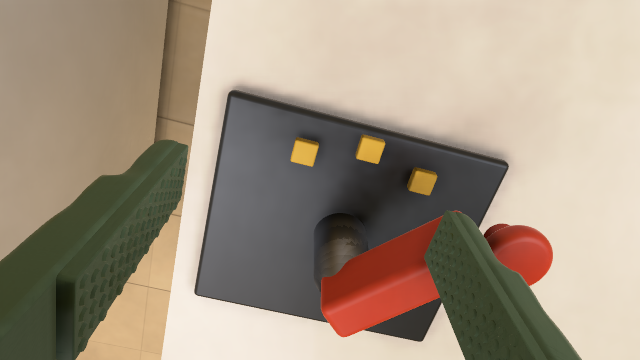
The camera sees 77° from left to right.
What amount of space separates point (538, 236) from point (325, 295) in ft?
0.280

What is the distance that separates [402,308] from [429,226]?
0.119ft

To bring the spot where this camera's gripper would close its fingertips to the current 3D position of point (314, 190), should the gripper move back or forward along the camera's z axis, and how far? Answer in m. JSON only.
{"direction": "forward", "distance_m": 0.068}

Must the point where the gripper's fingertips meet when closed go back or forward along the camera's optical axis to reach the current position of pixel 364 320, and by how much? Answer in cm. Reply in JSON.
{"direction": "forward", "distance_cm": 1.9}

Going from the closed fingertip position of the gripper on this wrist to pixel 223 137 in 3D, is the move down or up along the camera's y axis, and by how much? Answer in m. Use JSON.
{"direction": "up", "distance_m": 0.030}

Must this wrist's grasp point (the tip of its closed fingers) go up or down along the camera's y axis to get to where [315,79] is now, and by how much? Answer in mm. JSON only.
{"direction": "up", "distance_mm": 58}

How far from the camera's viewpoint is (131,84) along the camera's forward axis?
0.848m

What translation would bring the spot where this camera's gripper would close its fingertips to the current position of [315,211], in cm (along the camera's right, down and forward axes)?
(0.0, 0.9, 7.4)

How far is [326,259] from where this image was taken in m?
0.187

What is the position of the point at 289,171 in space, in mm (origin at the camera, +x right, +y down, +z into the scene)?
(-16, -4, 210)

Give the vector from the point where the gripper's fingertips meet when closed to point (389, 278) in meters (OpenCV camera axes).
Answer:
(0.030, 0.031, 0.013)

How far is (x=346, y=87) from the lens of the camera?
7.87 inches

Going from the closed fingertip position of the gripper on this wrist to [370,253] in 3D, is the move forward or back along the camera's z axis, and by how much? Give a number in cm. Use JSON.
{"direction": "forward", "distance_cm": 3.3}

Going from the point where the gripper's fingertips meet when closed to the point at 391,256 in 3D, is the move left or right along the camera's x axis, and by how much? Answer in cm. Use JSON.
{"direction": "right", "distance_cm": 3.2}

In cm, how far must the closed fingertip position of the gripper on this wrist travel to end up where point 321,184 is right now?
6.7

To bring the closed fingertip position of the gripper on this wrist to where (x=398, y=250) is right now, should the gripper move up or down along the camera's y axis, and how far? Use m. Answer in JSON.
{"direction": "down", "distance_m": 0.022}

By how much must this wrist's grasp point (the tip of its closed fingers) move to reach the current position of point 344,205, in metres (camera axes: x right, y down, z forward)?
(0.015, 0.006, 0.072)

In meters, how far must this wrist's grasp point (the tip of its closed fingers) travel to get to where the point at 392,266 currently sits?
0.045

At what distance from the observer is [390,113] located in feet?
0.673

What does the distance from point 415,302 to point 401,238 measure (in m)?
0.028
